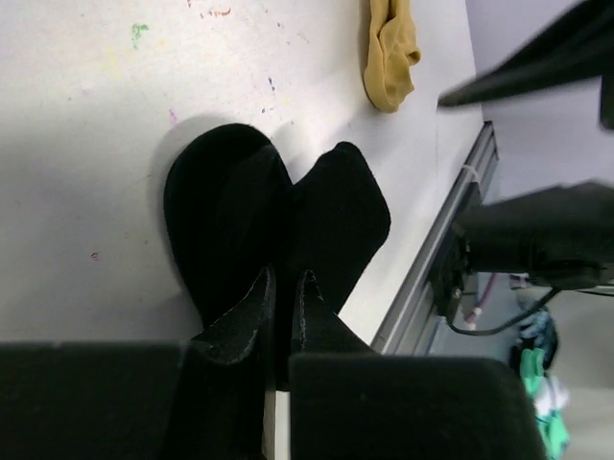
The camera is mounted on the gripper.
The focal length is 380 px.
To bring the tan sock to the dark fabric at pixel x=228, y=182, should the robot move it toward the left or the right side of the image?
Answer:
Left
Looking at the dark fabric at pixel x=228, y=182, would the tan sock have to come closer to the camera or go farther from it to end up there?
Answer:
Closer
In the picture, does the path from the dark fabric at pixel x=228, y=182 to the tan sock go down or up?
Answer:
Up
